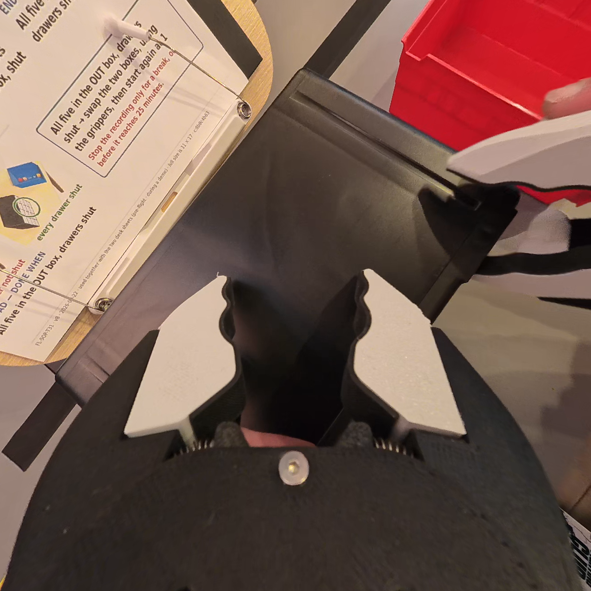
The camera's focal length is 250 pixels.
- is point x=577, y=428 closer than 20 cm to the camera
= no
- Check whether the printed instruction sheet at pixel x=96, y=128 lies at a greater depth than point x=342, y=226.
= yes
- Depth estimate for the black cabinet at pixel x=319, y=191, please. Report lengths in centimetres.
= 15
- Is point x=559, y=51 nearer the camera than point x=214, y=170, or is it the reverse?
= point x=214, y=170
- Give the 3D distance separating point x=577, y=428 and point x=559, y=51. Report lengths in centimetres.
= 52
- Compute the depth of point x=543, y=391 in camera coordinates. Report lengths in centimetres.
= 32
